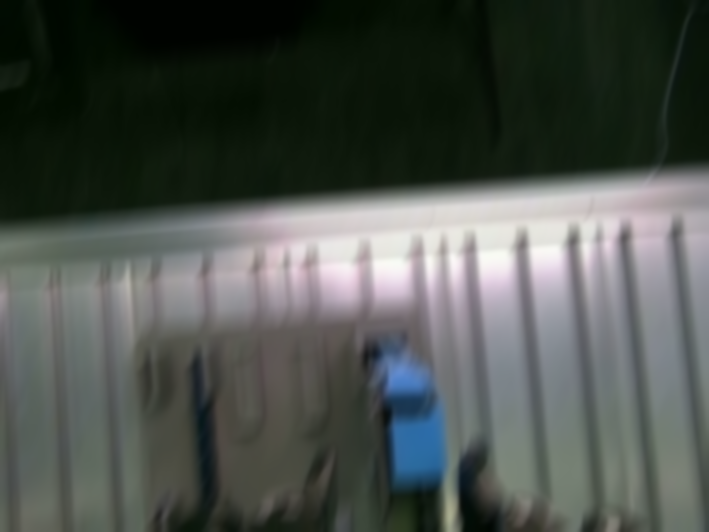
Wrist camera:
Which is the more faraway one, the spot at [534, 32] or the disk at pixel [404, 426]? the spot at [534, 32]
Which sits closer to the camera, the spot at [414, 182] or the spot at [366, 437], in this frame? the spot at [366, 437]
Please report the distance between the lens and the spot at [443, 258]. 328 mm
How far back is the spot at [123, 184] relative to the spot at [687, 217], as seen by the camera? 801 mm
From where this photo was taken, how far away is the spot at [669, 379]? 323 mm
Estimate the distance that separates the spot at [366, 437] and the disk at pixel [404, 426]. 154 mm
